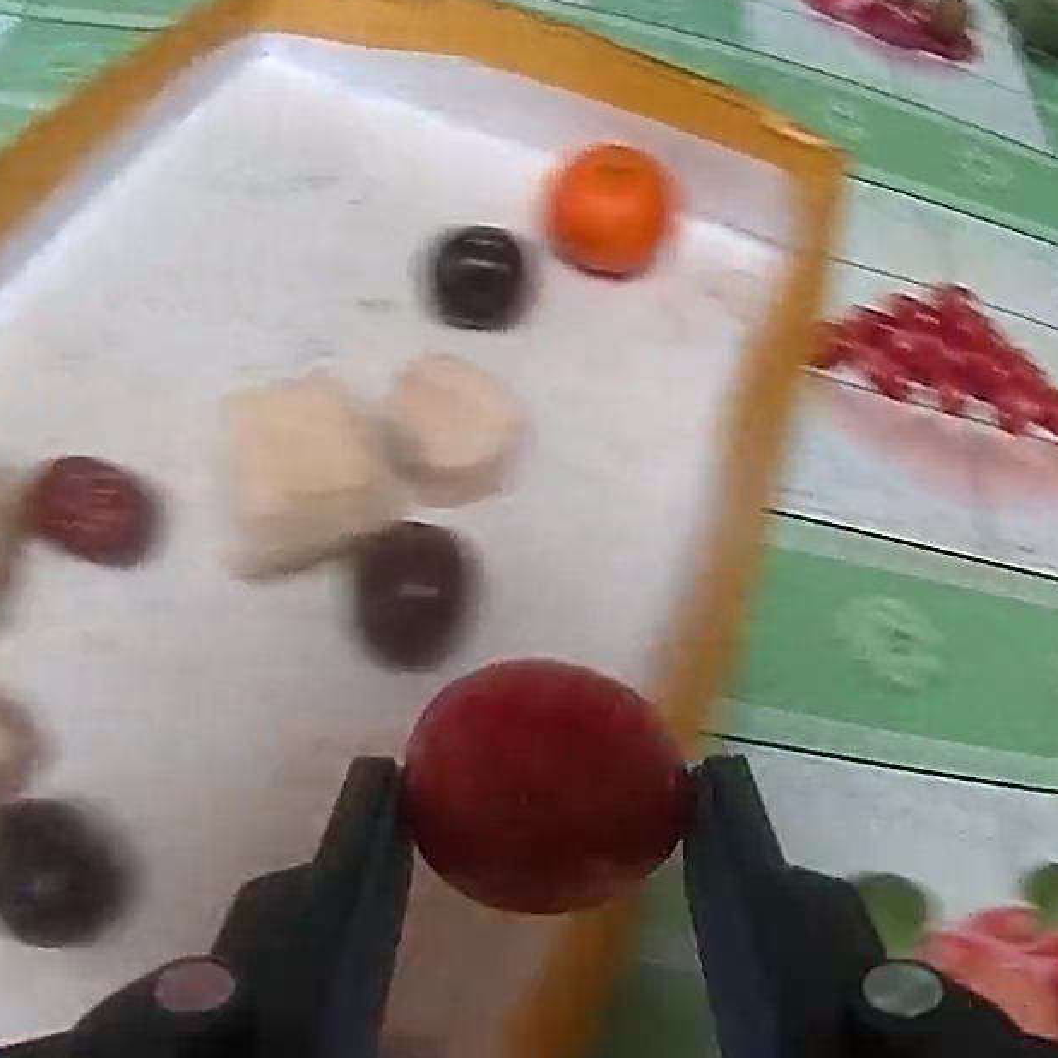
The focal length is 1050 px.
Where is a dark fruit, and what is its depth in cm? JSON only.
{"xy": [543, 791], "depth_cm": 10.6}
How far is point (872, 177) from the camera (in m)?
0.327
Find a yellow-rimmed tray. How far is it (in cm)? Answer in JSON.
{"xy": [230, 213], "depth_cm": 26.4}
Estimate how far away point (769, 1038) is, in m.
0.072
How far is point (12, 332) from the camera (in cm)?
23.1
